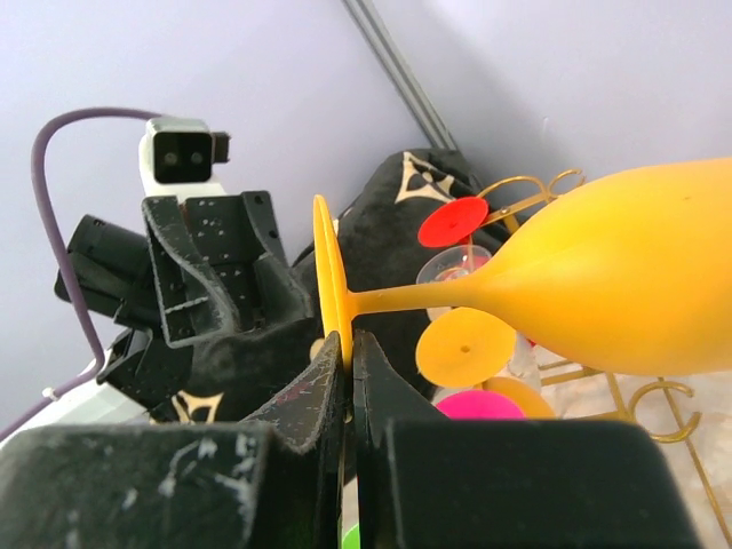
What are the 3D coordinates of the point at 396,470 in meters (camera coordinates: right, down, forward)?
(0.002, 0.014, 0.032)

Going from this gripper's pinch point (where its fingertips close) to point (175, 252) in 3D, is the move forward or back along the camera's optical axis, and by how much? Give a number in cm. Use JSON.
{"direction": "forward", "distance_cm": 12.2}

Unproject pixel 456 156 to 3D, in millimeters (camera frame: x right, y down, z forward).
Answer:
(163, -219, 803)

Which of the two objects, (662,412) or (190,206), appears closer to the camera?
(190,206)

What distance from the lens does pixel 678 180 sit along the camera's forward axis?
142mm

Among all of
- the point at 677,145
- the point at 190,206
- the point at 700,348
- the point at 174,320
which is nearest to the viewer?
the point at 700,348

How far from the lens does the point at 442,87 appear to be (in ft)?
2.55

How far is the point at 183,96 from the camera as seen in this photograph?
0.68 meters

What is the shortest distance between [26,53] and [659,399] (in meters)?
0.93

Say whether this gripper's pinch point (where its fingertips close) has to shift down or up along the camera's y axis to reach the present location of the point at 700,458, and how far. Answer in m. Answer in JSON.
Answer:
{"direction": "down", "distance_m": 0.177}

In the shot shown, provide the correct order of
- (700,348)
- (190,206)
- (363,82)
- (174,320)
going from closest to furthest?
(700,348)
(174,320)
(190,206)
(363,82)

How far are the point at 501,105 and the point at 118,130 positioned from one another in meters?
0.58

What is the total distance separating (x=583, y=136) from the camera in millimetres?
622

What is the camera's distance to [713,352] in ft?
0.42

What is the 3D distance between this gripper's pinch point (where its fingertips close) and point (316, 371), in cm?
4.4

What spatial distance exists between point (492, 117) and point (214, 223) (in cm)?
57.2

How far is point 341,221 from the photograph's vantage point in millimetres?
764

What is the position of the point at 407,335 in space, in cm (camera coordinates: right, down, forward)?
(6.5, 8.9, 69.4)

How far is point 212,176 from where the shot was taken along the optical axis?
13.49 inches

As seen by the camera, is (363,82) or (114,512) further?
(363,82)

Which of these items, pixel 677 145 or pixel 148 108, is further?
pixel 148 108

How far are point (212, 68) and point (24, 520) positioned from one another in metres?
0.77

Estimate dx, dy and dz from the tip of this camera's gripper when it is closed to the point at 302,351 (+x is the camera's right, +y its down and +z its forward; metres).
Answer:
(-0.093, 0.092, 0.536)

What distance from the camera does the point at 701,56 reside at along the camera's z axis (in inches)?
16.98

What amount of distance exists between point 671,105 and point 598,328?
48.7cm

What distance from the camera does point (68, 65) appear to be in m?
0.61

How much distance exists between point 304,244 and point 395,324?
0.25 m
